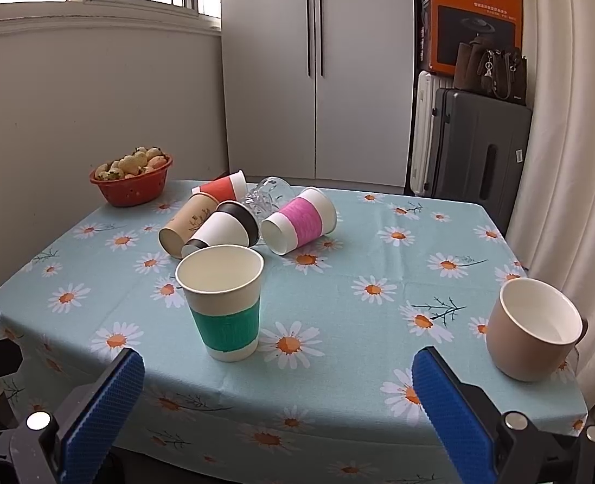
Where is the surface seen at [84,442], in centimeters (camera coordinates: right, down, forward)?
(-5.4, 5.1, 6.1)

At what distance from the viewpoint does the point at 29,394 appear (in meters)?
0.348

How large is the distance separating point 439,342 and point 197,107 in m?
1.530

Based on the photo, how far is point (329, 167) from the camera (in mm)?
1786

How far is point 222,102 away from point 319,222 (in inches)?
61.43

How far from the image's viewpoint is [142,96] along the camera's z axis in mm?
1063

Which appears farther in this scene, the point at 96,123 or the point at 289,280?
the point at 96,123

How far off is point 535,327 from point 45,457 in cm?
39.9

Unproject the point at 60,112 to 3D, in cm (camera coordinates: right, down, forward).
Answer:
(-64.3, -37.0, 69.7)

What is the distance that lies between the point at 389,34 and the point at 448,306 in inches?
59.79

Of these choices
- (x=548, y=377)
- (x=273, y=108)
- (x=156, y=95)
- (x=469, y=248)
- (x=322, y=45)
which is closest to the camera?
(x=548, y=377)

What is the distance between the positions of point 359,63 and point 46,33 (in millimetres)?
1370

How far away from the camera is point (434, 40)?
1.130 meters

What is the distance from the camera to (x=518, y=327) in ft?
0.763

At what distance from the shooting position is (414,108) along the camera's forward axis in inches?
60.50

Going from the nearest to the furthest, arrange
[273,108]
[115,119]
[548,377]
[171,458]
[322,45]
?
[548,377], [171,458], [115,119], [322,45], [273,108]

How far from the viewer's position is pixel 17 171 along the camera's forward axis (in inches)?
23.24

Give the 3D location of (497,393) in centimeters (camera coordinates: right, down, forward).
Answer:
(19.1, 13.8, 24.8)

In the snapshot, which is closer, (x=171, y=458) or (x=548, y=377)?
(x=548, y=377)

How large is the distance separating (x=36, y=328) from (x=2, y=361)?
275 millimetres

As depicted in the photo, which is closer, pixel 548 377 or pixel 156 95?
pixel 548 377

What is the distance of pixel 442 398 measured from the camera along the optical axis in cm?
8.6

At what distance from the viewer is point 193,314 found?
0.887 ft
